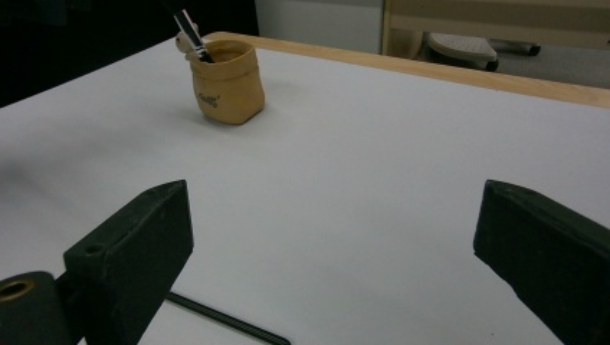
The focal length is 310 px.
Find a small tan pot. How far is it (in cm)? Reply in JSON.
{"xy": [228, 86], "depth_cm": 33.8}
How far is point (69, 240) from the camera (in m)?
0.259
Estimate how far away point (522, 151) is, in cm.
29.2
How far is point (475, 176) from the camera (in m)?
0.274
